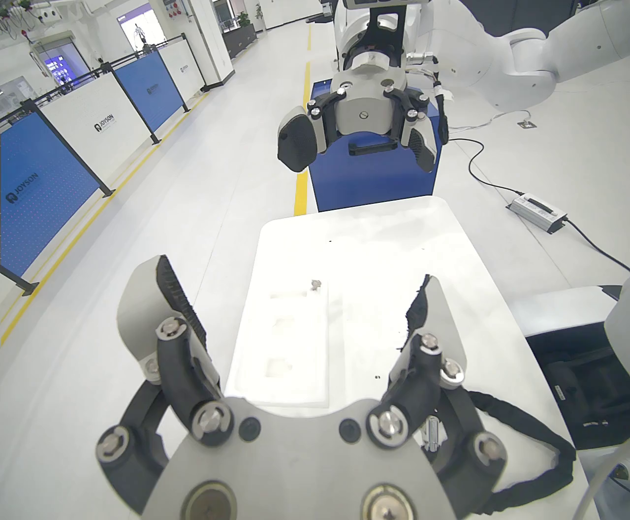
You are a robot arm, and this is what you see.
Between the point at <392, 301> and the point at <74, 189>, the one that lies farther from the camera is the point at <74, 189>.
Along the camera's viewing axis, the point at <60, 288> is 1.86 m out.
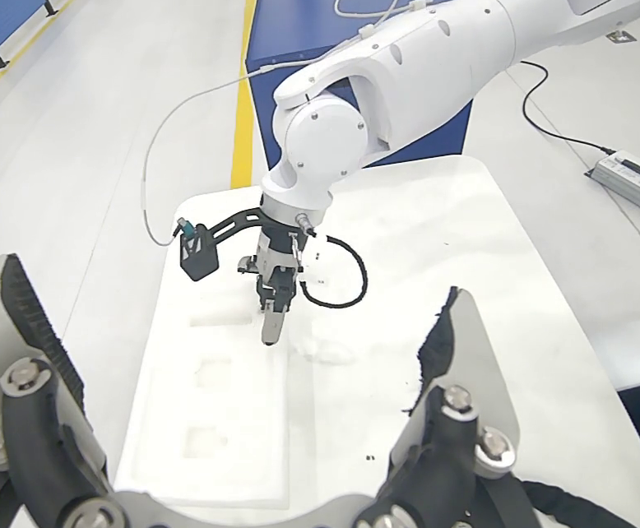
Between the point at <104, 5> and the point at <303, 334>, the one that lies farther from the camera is the point at <104, 5>.
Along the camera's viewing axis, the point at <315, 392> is 0.52 m out.
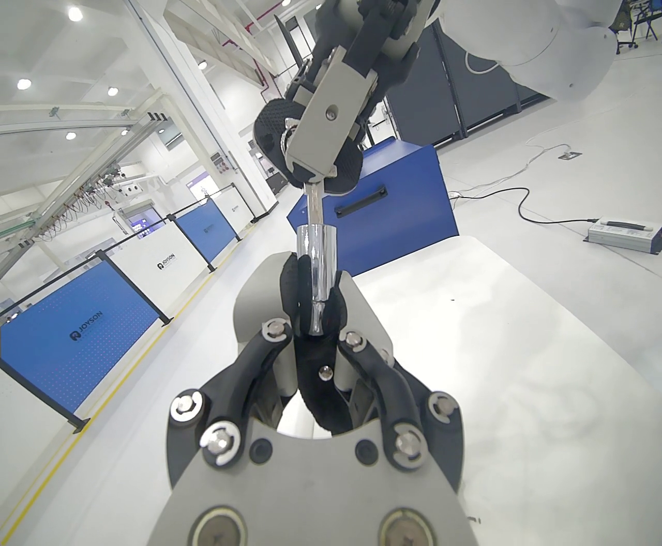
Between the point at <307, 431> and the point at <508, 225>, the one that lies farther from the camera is the point at <508, 225>.
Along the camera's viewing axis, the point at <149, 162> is 5.58 m out.
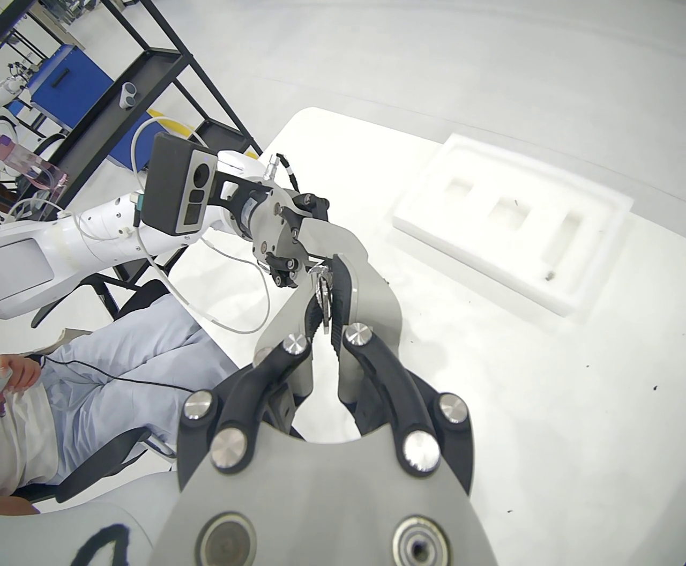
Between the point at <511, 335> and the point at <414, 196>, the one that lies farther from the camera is the point at <414, 196>.
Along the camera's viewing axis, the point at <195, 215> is 0.20 m out.
